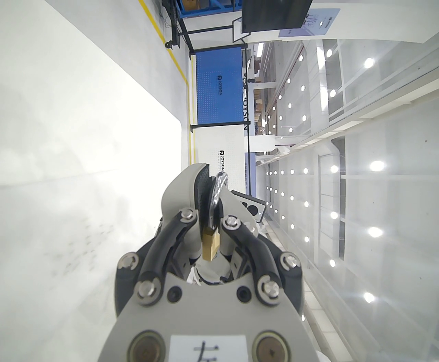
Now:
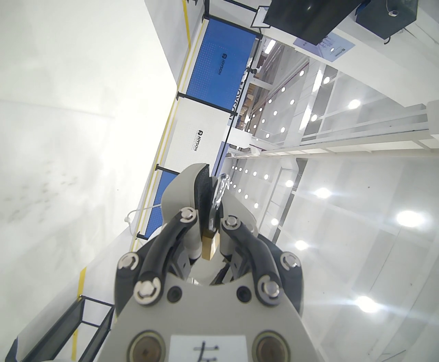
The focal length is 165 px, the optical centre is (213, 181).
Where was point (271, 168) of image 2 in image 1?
[308, 160]
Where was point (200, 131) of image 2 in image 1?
[221, 151]
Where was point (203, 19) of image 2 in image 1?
[190, 56]
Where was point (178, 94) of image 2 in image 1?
[191, 126]
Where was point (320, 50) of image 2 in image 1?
[308, 29]
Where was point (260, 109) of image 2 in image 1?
[273, 108]
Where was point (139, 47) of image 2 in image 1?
[132, 105]
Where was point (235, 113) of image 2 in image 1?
[248, 122]
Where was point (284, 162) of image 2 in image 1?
[320, 149]
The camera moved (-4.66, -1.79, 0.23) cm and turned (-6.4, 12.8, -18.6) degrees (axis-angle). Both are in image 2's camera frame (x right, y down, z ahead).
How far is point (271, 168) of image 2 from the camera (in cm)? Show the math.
In image 1: (308, 160)
Lens distortion: small
With the camera's turn undone = (308, 160) rotated by (6.4, -12.8, 18.6) degrees = (269, 168)
Shift in x = 269 - 271 = -2 px, too small to triangulate
Depth ≈ 703.6 cm
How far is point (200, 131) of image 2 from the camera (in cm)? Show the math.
In image 1: (221, 151)
Lens distortion: small
With the camera's turn undone = (221, 151) rotated by (6.4, -12.8, 18.6) degrees = (197, 130)
Shift in x = 197 - 200 = -3 px, too small to triangulate
Depth ≈ 329.5 cm
